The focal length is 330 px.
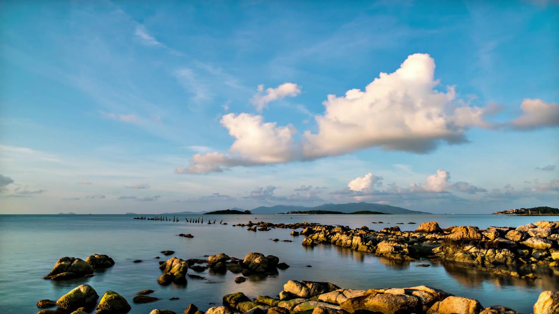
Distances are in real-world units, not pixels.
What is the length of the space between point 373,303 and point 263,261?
15365mm

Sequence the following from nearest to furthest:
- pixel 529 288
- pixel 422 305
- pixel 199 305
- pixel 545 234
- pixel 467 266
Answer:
pixel 422 305 < pixel 199 305 < pixel 529 288 < pixel 467 266 < pixel 545 234

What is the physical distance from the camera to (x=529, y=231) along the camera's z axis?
131ft

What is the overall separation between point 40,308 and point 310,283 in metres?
16.7

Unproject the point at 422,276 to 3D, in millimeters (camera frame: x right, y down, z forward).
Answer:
(12459, 10456, 28359)

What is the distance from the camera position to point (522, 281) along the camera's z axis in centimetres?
2617

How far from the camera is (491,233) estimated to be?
3966 cm

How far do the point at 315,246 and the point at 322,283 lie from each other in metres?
32.8

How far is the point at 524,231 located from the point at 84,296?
151 feet

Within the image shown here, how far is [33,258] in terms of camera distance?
4034cm

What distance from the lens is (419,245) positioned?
1768 inches

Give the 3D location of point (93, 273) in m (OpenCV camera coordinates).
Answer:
(-16.90, 10.57, 29.61)

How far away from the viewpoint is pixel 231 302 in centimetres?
1947

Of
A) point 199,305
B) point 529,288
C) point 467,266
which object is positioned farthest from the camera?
point 467,266

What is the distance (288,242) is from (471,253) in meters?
31.8

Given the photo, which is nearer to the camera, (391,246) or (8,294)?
(8,294)

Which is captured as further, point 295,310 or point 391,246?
point 391,246

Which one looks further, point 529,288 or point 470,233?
point 470,233

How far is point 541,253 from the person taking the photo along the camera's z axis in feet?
113

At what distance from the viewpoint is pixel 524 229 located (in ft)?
135

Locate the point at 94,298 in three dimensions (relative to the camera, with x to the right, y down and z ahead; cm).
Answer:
(-1152, 881, 2025)

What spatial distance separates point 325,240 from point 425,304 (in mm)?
42702

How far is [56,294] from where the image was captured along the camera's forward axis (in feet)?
75.2
